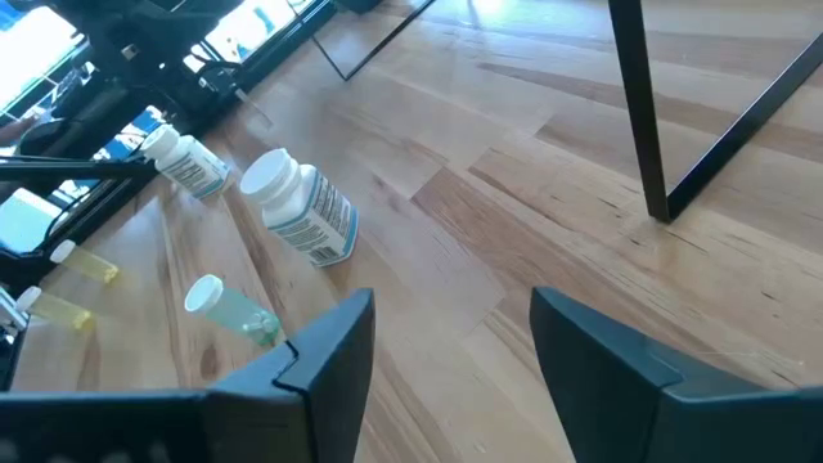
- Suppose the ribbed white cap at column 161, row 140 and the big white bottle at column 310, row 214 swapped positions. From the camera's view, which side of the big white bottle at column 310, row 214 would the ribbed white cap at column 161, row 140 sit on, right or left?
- right
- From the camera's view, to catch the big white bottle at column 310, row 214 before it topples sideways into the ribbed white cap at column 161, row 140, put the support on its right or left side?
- left
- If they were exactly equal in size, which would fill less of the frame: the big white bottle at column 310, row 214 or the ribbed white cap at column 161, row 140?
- the ribbed white cap
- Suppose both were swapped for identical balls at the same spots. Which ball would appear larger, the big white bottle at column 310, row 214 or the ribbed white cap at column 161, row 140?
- the big white bottle
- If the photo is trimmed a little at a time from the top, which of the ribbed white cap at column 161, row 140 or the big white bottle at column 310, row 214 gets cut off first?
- the ribbed white cap
